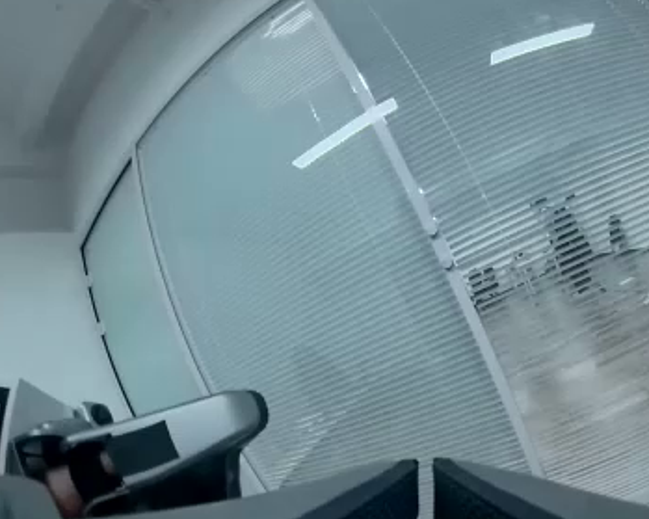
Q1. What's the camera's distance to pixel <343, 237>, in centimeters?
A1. Around 95.5cm

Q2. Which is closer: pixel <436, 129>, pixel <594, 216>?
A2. Pixel <594, 216>

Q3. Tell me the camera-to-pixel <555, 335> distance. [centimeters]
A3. Around 59.3cm

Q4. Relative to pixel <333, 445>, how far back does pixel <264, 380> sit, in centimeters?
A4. Around 16.8cm

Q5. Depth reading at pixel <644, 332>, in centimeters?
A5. Around 44.5cm

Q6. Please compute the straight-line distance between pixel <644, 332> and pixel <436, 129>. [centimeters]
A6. Around 90.5cm

